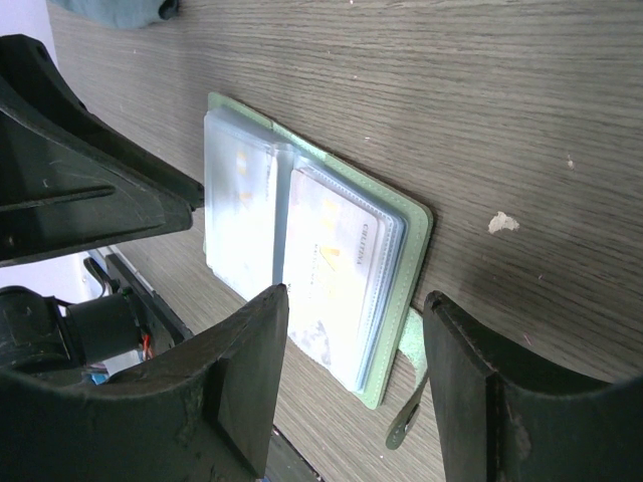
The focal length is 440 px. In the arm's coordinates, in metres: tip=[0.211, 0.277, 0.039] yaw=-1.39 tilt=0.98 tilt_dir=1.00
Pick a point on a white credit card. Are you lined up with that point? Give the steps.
White credit card: at (331, 241)
Spot straight below the gripper: (398, 283)
Gap right in the image ≈ -0.034 m
Gap up in the image ≈ 0.011 m
Image right, in the arm's axes = (cos(yaw), sin(yaw)) = (cos(-1.39), sin(-1.39)) = (0.180, -0.984)
Image up, in the arm's axes = (-sin(yaw), cos(yaw)) = (0.984, 0.180)
Move = gap right × image right + gap up × image up = -0.034 × (0.180, -0.984) + 0.011 × (0.984, 0.180) = (0.005, 0.035) m
Goal = tip + move = (0.211, 0.277) + (0.005, 0.035) = (0.216, 0.312) m
Distance to move = √(0.005² + 0.035²) = 0.035 m
Lined up (within 0.02 m)? 0.035 ≥ 0.02, so no
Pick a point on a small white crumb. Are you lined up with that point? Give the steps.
Small white crumb: at (501, 221)
Spot straight below the gripper: (398, 283)
Gap right in the image ≈ 0.037 m
Gap up in the image ≈ 0.029 m
Image right, in the arm's axes = (cos(yaw), sin(yaw)) = (cos(-1.39), sin(-1.39)) = (0.180, -0.984)
Image up, in the arm's axes = (-sin(yaw), cos(yaw)) = (0.984, 0.180)
Move = gap right × image right + gap up × image up = 0.037 × (0.180, -0.984) + 0.029 × (0.984, 0.180) = (0.035, -0.031) m
Goal = tip + move = (0.211, 0.277) + (0.035, -0.031) = (0.246, 0.246) m
Distance to move = √(0.035² + (-0.031)²) = 0.047 m
Lined up (within 0.02 m)? 0.047 ≥ 0.02, so no
